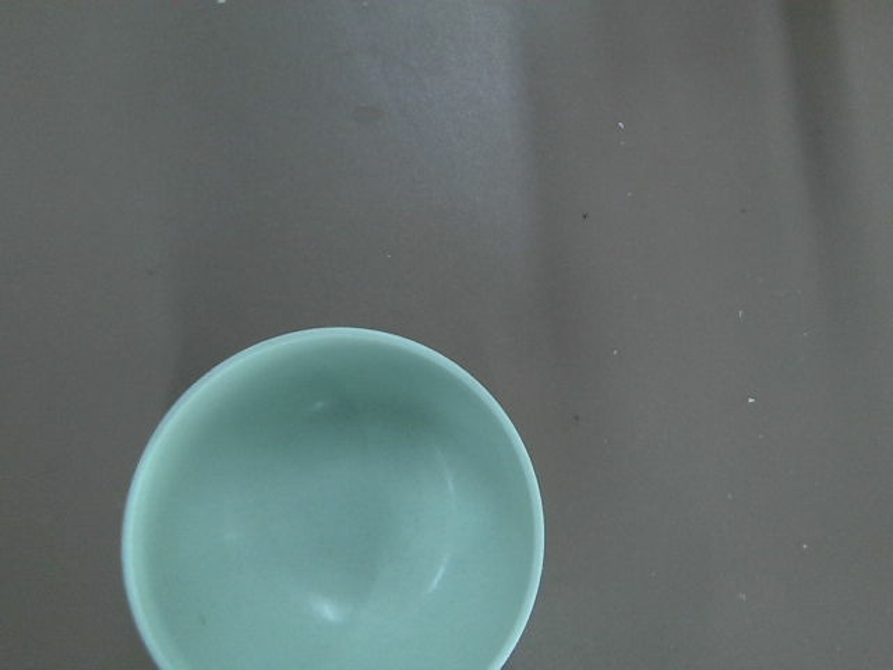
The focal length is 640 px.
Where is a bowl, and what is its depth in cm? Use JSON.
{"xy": [332, 512], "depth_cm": 25.9}
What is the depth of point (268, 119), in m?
0.28
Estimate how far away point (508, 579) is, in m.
0.22
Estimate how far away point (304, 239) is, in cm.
27.2
